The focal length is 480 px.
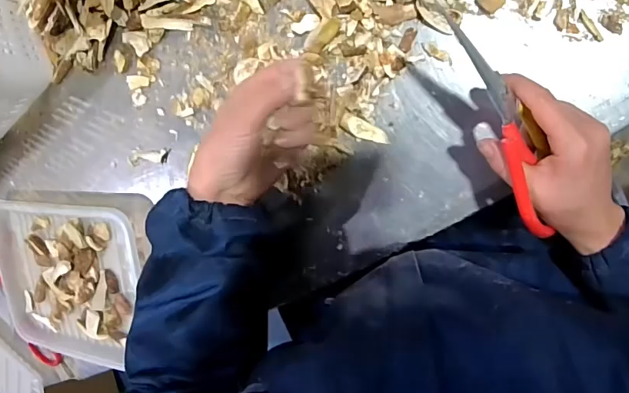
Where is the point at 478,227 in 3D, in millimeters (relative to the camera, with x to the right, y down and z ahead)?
(153, 30, 425)

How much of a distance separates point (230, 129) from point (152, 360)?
20.9 centimetres

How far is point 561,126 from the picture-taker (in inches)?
10.93

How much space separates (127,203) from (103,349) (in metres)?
0.22

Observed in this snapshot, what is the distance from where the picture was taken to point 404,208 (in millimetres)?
410

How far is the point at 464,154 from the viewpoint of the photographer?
0.39 metres

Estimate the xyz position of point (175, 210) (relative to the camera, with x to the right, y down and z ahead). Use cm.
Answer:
(-10.0, 1.1, 33.4)

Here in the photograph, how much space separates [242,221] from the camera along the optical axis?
1.120 ft

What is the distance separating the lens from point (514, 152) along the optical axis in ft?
0.96

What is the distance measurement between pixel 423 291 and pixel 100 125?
37.8 cm

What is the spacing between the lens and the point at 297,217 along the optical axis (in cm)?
44.0

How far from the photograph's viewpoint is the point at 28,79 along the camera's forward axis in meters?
0.44

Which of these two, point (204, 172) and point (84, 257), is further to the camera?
point (84, 257)

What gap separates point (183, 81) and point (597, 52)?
37.8 cm

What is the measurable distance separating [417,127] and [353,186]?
0.08m

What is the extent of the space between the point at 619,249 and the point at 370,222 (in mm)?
215

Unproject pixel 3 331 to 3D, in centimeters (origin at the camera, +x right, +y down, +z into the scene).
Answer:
(-49.2, 22.7, 61.3)

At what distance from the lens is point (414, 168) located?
1.309ft

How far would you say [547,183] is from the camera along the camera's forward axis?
0.30 metres
